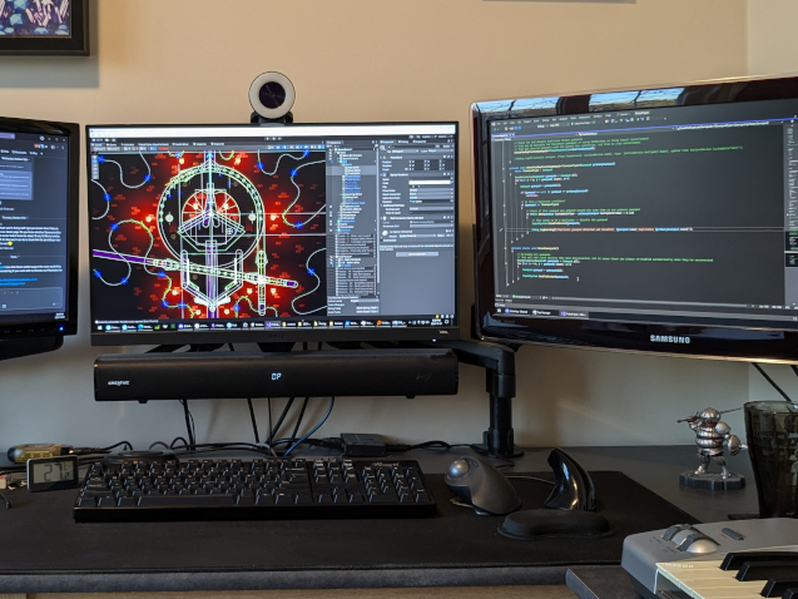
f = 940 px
[request] At what distance from the camera does the mechanical keyboard seen at (251, 489) appear? A rough figure will do.
[reply] The camera is 1.2 metres from the mechanical keyboard seen at (251, 489).
[request] Can you see whether the right monitor seen at (704, 218) or the black desk mat seen at (269, 541) is farther from the camera?
[reply] Farther: the right monitor
[request] Measure the straight-line distance from the mechanical keyboard seen at (251, 489) to the right monitor seen at (704, 218). A rough figure will do.
[reply] 0.7 metres or so.
